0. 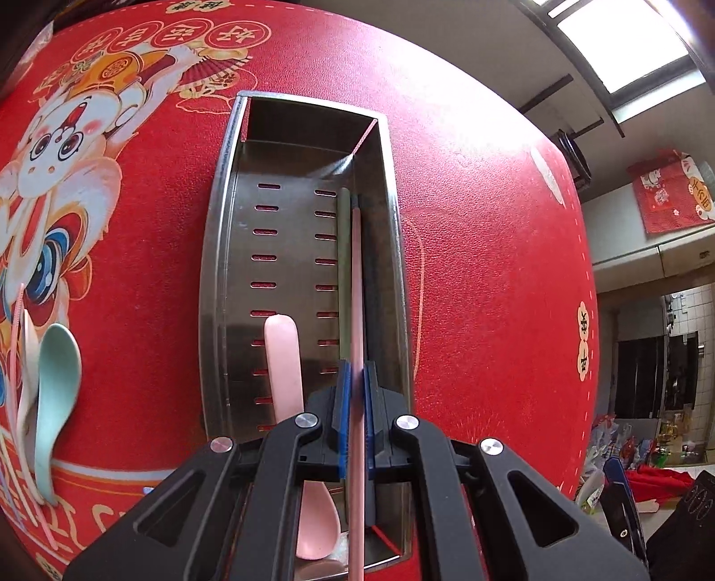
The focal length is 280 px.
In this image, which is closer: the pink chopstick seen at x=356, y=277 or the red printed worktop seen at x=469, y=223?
the pink chopstick
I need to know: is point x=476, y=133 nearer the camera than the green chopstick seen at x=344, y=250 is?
no
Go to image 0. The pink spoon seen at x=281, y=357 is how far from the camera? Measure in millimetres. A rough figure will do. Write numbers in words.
one hundred twenty-eight millimetres
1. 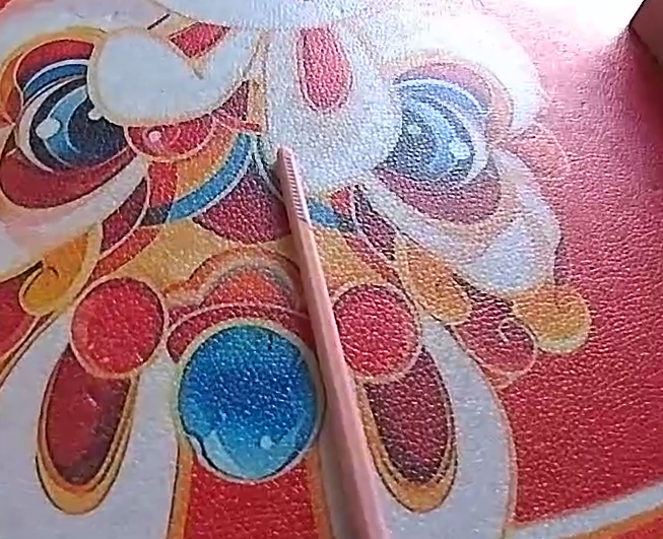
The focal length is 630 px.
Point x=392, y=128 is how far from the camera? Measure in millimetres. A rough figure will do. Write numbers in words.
two hundred one millimetres
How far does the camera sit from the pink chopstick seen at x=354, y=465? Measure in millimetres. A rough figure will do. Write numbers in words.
one hundred thirty-nine millimetres
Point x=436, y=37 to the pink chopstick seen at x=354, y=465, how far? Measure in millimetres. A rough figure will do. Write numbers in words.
one hundred seventy-two millimetres
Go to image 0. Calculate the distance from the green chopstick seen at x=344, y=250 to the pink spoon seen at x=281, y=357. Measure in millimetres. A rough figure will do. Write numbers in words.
seventy-six millimetres
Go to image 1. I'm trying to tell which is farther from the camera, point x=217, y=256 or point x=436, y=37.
point x=436, y=37
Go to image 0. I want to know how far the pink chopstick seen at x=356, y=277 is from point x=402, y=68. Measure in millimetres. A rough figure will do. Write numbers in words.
two hundred eighty-three millimetres
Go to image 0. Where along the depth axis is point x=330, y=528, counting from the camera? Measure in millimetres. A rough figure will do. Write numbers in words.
one hundred eighteen millimetres
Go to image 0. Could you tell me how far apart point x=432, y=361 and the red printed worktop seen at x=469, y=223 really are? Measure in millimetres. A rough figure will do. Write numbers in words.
one hundred twenty-six millimetres
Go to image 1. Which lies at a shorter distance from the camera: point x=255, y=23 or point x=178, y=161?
point x=178, y=161
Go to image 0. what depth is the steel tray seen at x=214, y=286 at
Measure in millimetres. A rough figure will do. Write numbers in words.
one hundred one millimetres
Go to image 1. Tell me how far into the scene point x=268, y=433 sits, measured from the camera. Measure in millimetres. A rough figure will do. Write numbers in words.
one hundred forty-one millimetres
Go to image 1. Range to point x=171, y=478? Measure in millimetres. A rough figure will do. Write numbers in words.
one hundred thirty-one millimetres
